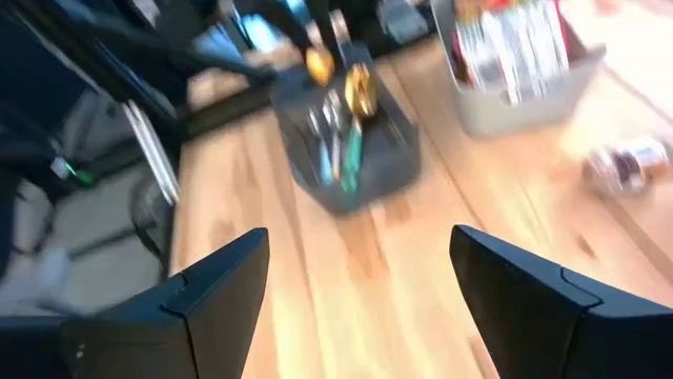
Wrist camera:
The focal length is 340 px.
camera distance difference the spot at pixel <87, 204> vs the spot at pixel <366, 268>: 169 cm
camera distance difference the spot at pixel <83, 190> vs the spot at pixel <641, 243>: 33 cm
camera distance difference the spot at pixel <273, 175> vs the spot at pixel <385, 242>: 11 cm
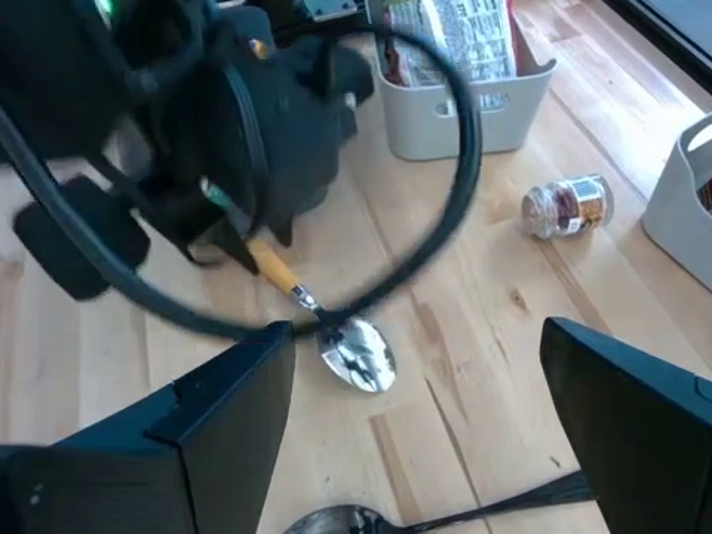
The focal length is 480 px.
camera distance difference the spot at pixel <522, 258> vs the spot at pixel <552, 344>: 25 cm
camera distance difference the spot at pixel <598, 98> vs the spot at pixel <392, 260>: 8 cm
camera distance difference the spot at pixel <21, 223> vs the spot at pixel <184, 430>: 15 cm
